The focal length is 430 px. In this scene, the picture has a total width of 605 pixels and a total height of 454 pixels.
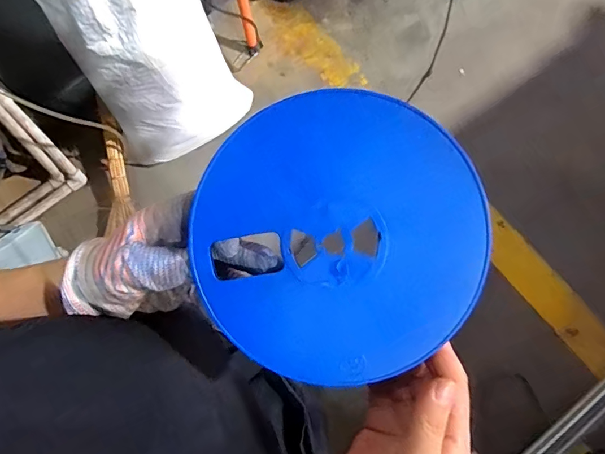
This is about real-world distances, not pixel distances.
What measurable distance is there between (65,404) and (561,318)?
65.18 inches

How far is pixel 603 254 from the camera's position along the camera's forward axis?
1826mm

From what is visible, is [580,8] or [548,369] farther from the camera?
[580,8]

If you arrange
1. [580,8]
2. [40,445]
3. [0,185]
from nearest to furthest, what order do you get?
1. [40,445]
2. [0,185]
3. [580,8]

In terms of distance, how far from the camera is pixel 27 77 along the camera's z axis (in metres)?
1.199

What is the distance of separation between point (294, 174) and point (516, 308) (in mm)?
1629

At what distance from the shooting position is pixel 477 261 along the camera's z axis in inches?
9.80

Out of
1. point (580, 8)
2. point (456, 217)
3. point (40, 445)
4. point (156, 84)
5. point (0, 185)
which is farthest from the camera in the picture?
point (580, 8)

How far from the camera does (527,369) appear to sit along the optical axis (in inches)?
59.50

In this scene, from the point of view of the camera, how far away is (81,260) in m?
0.290

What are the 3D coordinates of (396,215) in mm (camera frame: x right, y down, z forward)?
(53, -6, 254)

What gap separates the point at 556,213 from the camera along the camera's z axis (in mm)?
1998

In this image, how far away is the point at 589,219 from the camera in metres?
1.911

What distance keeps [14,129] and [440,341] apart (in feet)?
4.341

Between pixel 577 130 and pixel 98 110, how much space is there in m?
1.959

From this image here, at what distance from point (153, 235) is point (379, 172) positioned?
15.0 cm

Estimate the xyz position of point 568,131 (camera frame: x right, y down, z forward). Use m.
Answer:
(1.160, -0.415, 2.007)

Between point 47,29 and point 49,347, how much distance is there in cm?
116.9

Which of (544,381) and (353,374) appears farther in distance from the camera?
(544,381)

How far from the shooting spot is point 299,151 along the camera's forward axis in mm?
259

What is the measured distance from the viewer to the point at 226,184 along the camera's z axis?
0.852 feet

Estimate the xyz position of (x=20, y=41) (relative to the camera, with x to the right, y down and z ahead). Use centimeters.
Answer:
(-75.2, -49.1, 111.6)
